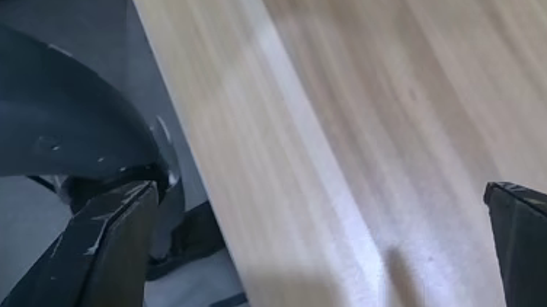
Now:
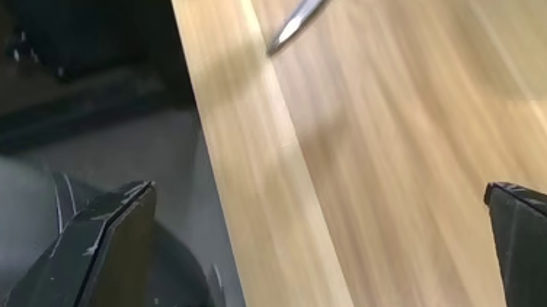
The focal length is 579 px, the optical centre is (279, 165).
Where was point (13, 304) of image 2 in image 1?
on the gripper
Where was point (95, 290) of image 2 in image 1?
on the gripper
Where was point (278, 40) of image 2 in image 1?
out of view
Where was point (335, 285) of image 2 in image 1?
[288, 80]
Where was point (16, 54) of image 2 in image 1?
out of view
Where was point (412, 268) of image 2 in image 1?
[379, 50]
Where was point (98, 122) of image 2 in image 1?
out of view
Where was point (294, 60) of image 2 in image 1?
out of view
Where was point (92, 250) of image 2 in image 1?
on the gripper
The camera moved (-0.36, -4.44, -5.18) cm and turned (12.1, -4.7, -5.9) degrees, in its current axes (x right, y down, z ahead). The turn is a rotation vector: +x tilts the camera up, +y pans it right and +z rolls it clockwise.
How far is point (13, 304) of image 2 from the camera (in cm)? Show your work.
In image 1: it moves with the camera, so can't triangulate
Estimated depth ≈ 8.4 cm
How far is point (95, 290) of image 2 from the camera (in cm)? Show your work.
In image 1: it moves with the camera, so can't triangulate
Estimated depth ≈ 8.9 cm
